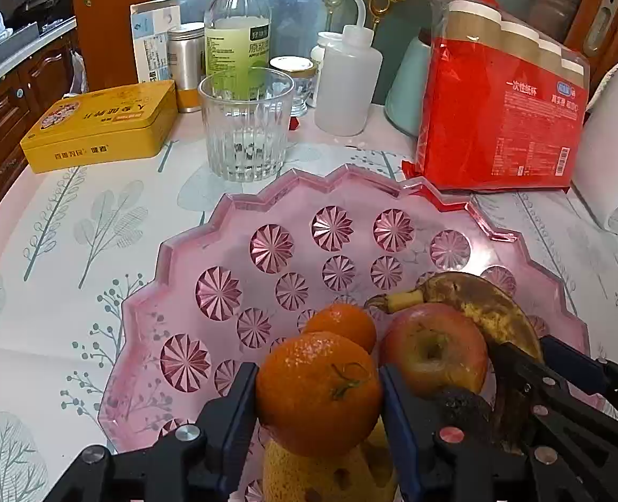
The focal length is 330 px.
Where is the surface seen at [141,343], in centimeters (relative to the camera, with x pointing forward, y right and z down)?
(13.2, -7.8, 4.1)

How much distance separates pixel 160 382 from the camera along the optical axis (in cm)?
13.2

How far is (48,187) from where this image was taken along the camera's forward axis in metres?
0.27

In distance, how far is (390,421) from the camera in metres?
0.09

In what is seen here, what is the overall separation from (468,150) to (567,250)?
188 millimetres

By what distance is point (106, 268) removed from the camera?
223 mm

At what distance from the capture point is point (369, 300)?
0.707 ft

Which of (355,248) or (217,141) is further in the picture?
(217,141)

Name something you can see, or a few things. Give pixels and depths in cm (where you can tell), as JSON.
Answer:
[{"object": "red apple", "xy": [433, 349], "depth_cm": 15.4}, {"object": "clear bottle", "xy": [237, 30]}, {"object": "orange", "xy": [319, 392], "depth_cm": 8.9}, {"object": "pink tray", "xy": [221, 226], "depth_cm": 17.9}, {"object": "ribbed glass", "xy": [244, 125]}, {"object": "yellow tin", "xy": [103, 125], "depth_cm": 27.0}]

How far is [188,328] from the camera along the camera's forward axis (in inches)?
6.12

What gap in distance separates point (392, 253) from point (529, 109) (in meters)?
0.24

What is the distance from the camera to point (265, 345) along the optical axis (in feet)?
0.61

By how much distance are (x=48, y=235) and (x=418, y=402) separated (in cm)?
32.1

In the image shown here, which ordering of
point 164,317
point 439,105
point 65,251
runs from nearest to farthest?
point 164,317
point 65,251
point 439,105

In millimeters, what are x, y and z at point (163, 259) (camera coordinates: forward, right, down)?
(154, -73, 3)

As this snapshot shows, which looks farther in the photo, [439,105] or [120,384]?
[439,105]

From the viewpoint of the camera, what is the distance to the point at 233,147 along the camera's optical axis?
270mm

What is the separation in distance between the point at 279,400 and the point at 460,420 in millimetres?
79
